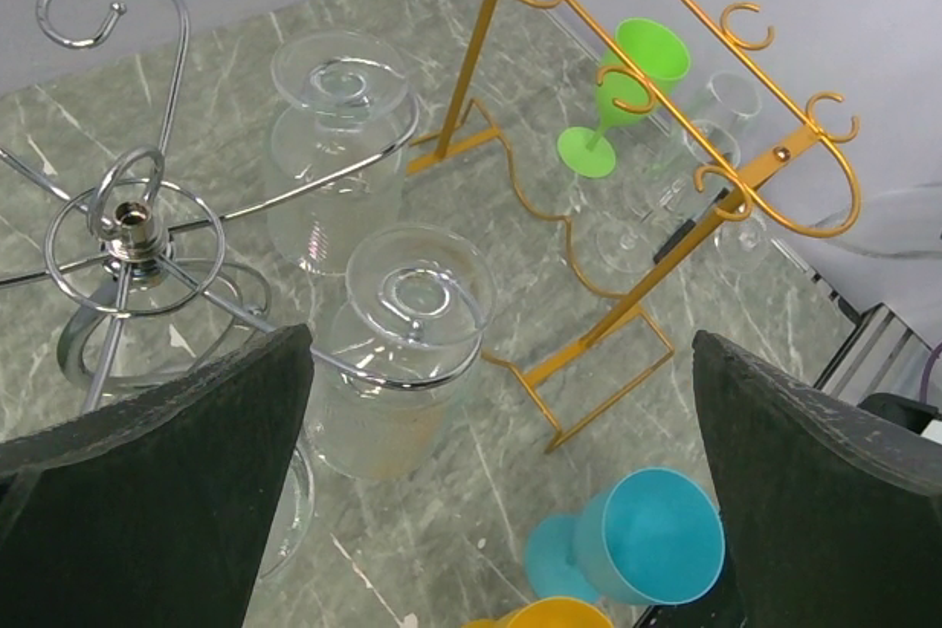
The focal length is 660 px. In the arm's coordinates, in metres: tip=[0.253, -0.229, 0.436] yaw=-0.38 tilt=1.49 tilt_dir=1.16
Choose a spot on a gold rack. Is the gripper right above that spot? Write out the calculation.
Gold rack: at (745, 178)
Going straight down, the gripper lands at: (330, 591)
Offset right in the image ≈ 0.154 m
Offset up in the image ≈ 0.164 m
Image right, in the arm's axes = (cos(yaw), sin(yaw)) = (cos(-0.38), sin(-0.38)) = (0.929, -0.371)
Image up, in the arm's axes = (-sin(yaw), cos(yaw)) = (0.371, 0.929)
Move = offset right · image right + offset up · image up = 0.154 · (0.929, -0.371) + 0.164 · (0.371, 0.929) = (0.204, 0.095) m
Goal = tip + move = (0.253, -0.229) + (0.204, 0.095) = (0.457, -0.134) m
Distance to move = √(0.204² + 0.095²) = 0.225 m
Lined up (within 0.02 m)? 0.225 ≥ 0.02, so no
